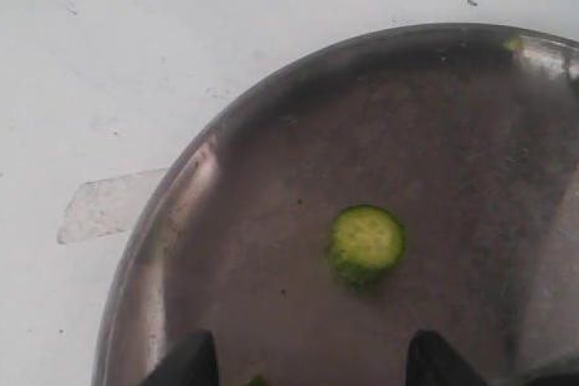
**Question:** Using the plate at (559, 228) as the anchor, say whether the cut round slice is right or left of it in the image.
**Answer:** left

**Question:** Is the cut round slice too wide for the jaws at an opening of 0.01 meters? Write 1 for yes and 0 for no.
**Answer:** 1

